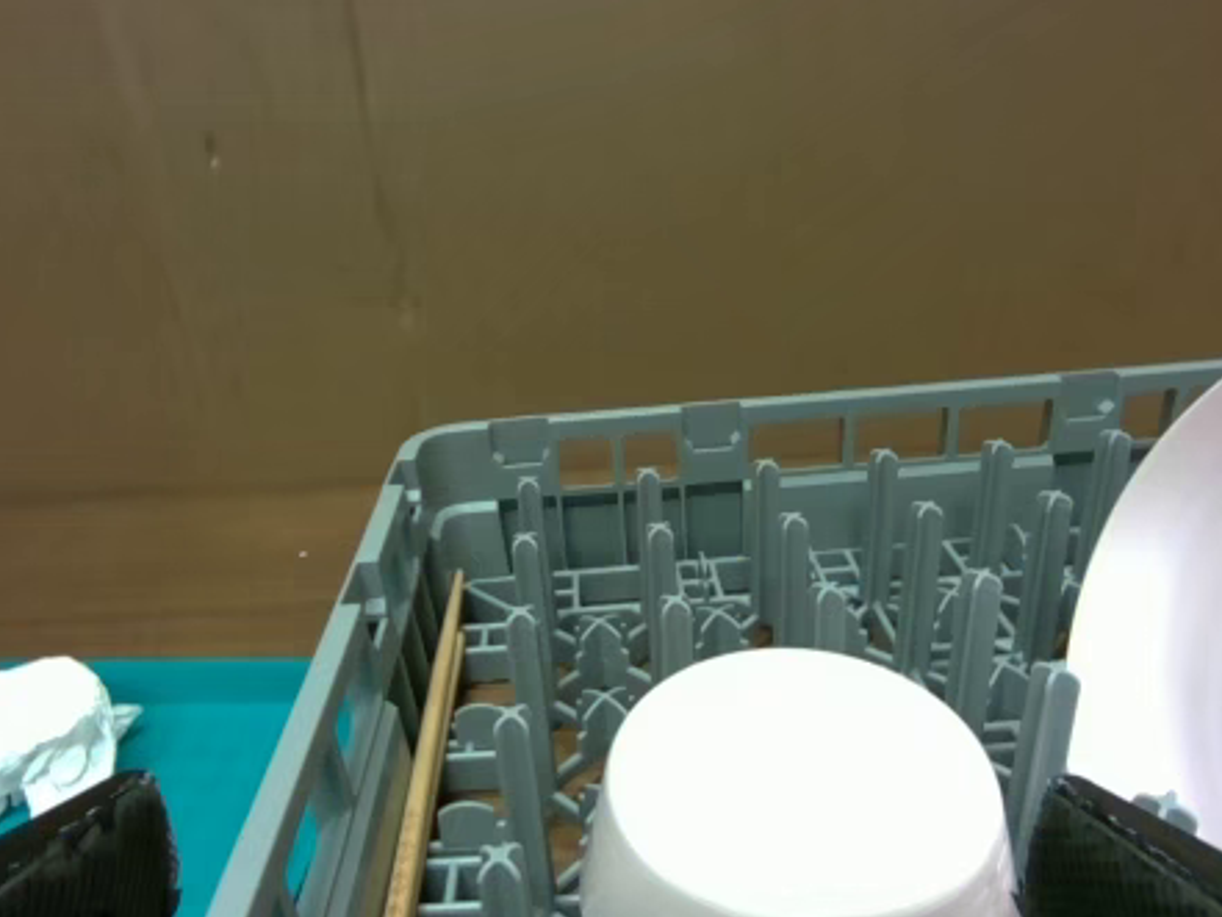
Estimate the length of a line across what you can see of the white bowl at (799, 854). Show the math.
True size ~ 9.5 cm
Opposite edges: (594, 821), (1001, 821)
Size in pixels = 1001 - 594 = 407 px
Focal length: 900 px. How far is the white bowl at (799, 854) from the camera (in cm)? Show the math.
Distance = focal length * true size / size in pixels = 900 * 9.5 / 407 = 21.0 cm
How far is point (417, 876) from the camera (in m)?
0.289
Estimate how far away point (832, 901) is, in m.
0.190
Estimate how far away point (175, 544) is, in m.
0.575
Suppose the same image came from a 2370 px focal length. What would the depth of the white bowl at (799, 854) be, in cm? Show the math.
Distance = focal length * true size / size in pixels = 2370 * 9.5 / 407 = 55.3 cm
